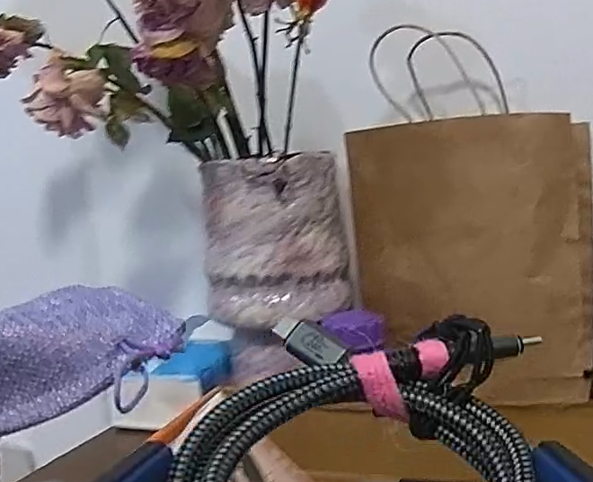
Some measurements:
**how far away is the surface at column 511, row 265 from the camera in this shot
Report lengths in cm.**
Around 51.1 centimetres.

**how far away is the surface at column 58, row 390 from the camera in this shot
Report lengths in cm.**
Around 19.0 centimetres.

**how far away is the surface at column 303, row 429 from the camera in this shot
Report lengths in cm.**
Around 46.8 centimetres.

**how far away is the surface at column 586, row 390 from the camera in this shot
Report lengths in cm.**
Around 50.3 centimetres.

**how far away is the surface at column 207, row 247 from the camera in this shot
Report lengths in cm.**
Around 58.9 centimetres.

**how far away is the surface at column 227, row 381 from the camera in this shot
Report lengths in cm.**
Around 62.9 centimetres.

